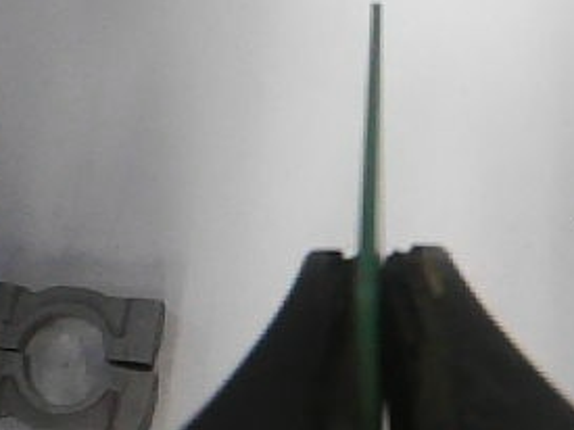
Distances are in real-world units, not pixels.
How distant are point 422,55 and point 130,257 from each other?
118mm

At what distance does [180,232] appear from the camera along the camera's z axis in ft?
1.077

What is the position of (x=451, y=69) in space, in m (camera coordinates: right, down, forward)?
(0.056, -0.049, 0.345)

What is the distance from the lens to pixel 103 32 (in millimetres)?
345

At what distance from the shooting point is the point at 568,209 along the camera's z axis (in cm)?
33.3

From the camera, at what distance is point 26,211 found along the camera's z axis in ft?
1.078

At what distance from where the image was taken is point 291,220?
0.330m

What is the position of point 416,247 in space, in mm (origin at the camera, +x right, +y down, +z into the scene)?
(15, 4, 117)

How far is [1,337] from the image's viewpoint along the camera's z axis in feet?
1.008

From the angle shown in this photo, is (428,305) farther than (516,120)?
No

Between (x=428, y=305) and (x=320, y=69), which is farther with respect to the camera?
(x=320, y=69)

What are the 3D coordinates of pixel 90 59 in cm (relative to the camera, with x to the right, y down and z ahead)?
(-6.5, -5.2, 34.2)

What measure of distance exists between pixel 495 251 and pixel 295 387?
0.830 ft

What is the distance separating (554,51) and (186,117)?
0.129 meters

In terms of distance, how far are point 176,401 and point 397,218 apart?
0.287 feet

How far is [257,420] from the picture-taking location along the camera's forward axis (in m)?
0.079

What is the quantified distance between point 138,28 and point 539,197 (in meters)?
0.145

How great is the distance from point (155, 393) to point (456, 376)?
0.235 metres

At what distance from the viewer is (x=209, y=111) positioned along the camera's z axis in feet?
1.111

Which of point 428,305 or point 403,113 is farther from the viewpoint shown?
point 403,113

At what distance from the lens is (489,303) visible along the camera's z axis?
1.067 ft
